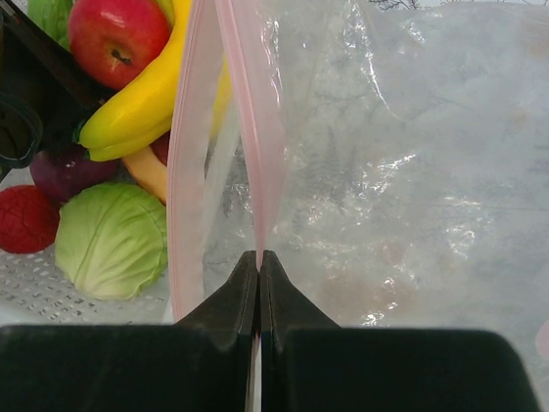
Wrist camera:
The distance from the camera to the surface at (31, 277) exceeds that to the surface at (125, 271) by 4.8 cm.
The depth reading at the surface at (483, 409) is 3.0 cm.
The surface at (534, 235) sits 30.6 cm from the camera.
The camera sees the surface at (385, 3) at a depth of 33.2 cm.
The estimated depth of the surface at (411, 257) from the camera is 32.4 cm.
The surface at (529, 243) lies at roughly 30.6 cm from the camera.
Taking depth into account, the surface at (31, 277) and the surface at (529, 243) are 41.9 cm apart.
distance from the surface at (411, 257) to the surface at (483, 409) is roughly 31.1 cm
